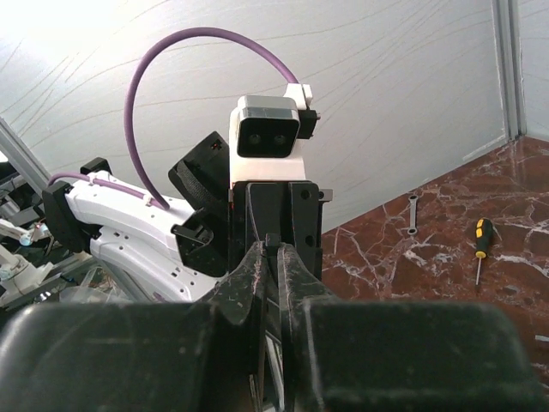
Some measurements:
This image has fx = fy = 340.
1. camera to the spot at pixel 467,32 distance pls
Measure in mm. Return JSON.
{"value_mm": 714}
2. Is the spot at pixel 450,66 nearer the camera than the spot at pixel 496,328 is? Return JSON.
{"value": false}
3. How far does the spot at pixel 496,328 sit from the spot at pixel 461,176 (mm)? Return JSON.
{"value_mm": 825}
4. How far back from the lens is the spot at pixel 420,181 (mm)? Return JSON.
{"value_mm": 852}
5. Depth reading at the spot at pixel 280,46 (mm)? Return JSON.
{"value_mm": 662}
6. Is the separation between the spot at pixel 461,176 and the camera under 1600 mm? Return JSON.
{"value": true}
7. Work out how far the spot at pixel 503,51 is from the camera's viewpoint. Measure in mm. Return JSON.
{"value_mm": 727}
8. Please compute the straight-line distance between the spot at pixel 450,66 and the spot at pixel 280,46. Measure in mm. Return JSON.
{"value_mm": 388}
